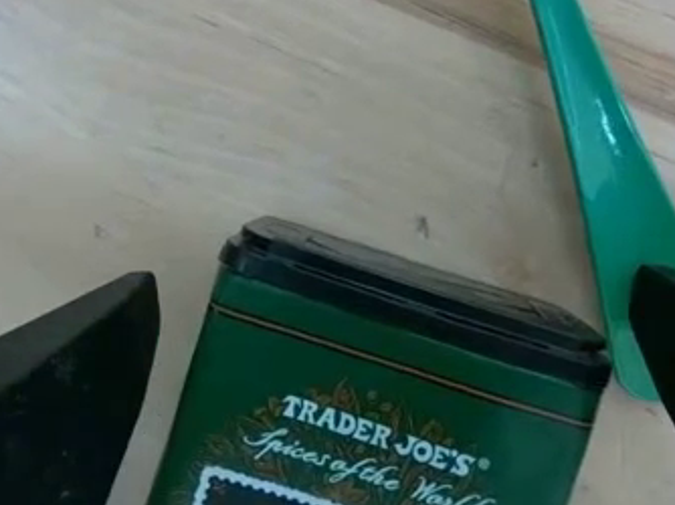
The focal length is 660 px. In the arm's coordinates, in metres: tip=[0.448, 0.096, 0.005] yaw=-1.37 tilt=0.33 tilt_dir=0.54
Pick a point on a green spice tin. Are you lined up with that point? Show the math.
Green spice tin: pixel (384, 429)
Spot straight below the gripper: (414, 307)
Offset right in the picture ≈ -0.003 m
Offset up in the picture ≈ -0.012 m
Picture right, in the arm's axes = (cos(yaw), sin(yaw)) = (cos(-1.37), sin(-1.37)) = (0.199, -0.980)
Picture up, in the arm's axes = (-sin(yaw), cos(yaw)) = (0.980, 0.199)
Move = offset right × picture right + offset up × picture up = -0.003 × (0.199, -0.980) + (-0.012) × (0.980, 0.199) = (-0.012, 0.001) m
Goal = tip + move = (0.448, 0.096) + (-0.012, 0.001) = (0.436, 0.097) m
Distance to move = √((-0.012)² + 0.001²) = 0.012 m
Lined up (within 0.02 m)? 0.012 < 0.02, so yes
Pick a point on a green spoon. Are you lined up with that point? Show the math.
Green spoon: pixel (593, 138)
Spot straight below the gripper: (414, 307)
Offset right in the picture ≈ 0.031 m
Offset up in the picture ≈ 0.028 m
Picture right, in the arm's axes = (cos(yaw), sin(yaw)) = (cos(-1.37), sin(-1.37)) = (0.199, -0.980)
Picture up, in the arm's axes = (-sin(yaw), cos(yaw)) = (0.980, 0.199)
Move = offset right × picture right + offset up × picture up = 0.031 × (0.199, -0.980) + 0.028 × (0.980, 0.199) = (0.034, -0.025) m
Goal = tip + move = (0.448, 0.096) + (0.034, -0.025) = (0.482, 0.071) m
Distance to move = √(0.034² + (-0.025)²) = 0.042 m
Lined up (within 0.02 m)? 0.042 ≥ 0.02, so no
